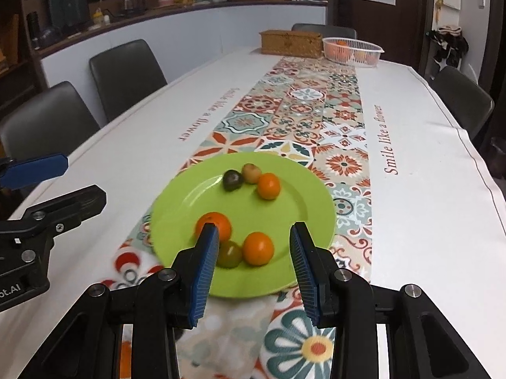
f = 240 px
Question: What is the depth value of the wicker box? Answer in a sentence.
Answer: The camera is separated from the wicker box by 912 mm.

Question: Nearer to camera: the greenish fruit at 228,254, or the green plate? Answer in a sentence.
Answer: Of the greenish fruit at 228,254 and the green plate, the shallower in depth is the greenish fruit.

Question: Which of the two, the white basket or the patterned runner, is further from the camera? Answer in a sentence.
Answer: Comparing the white basket with the patterned runner, the object at greater depth is the white basket.

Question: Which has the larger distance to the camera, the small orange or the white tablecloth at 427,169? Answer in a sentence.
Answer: In terms of distance to the camera, between the small orange and the white tablecloth the larger belongs to the white tablecloth.

